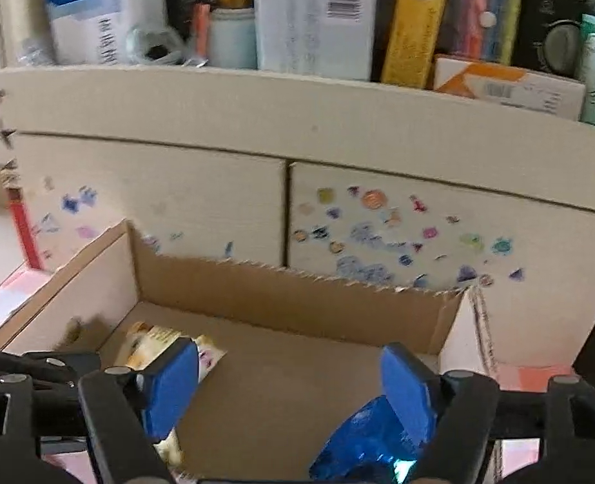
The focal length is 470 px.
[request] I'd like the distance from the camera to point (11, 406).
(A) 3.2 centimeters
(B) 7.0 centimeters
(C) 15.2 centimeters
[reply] B
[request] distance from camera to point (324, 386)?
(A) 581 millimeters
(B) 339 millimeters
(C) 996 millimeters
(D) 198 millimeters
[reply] B
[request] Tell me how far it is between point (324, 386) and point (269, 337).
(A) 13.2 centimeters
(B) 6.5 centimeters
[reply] B
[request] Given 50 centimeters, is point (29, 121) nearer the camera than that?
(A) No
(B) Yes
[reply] B
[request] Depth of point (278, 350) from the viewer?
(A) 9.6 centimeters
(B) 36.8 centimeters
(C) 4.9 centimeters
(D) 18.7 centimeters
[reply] B
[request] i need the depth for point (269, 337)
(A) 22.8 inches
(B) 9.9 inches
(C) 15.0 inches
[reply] C
